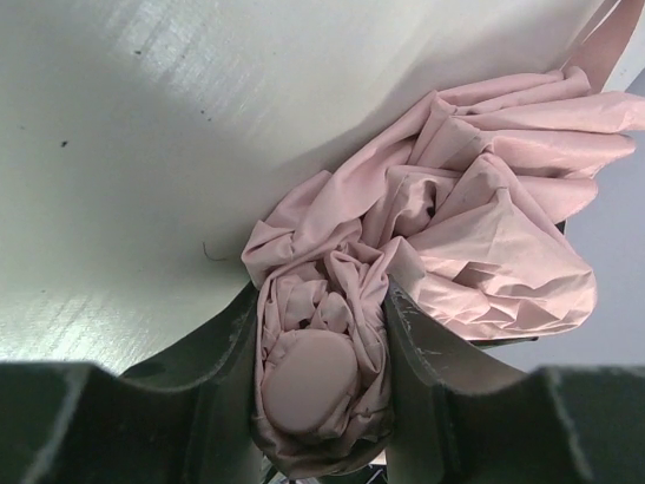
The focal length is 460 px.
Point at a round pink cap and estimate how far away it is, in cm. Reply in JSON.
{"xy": [310, 372], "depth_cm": 10.4}
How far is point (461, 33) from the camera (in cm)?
15.2
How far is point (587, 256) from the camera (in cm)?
73.8
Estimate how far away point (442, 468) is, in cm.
6.2
